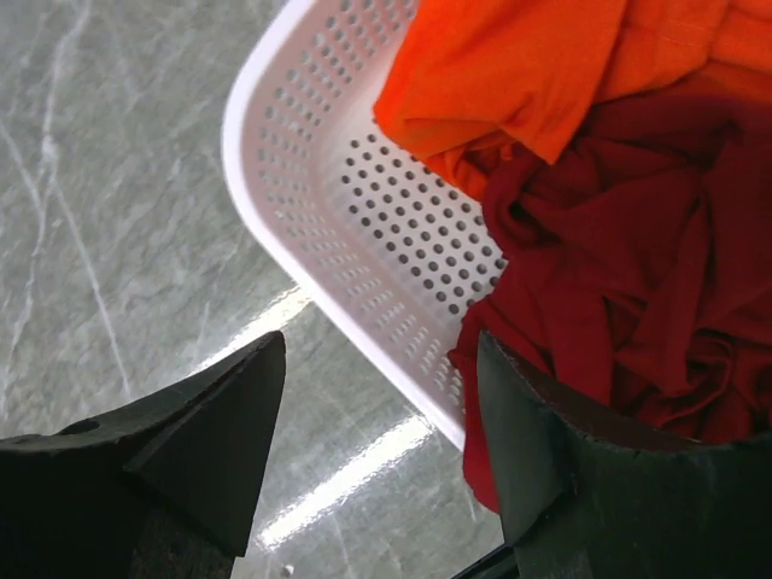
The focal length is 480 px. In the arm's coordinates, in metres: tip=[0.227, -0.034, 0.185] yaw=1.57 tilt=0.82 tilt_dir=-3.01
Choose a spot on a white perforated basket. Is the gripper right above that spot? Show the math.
White perforated basket: at (392, 252)
Spot straight below the gripper: (428, 298)
Offset right in the image ≈ -0.024 m
Offset up in the image ≈ 0.031 m
Image right, in the arm's axes = (cos(yaw), sin(yaw)) = (cos(1.57), sin(1.57)) = (0.001, 1.000)
Image up, in the arm's axes = (-sin(yaw), cos(yaw)) = (-1.000, 0.001)
Move = offset right * image right + offset up * image up = -0.024 * (0.001, 1.000) + 0.031 * (-1.000, 0.001) = (-0.031, -0.024) m
New position = tip + move = (0.227, -0.034) + (-0.031, -0.024) = (0.196, -0.058) m
Length of the move = sqrt((-0.031)^2 + (-0.024)^2) = 0.039 m
Lined up (within 0.02 m)? 0.039 >= 0.02, so no
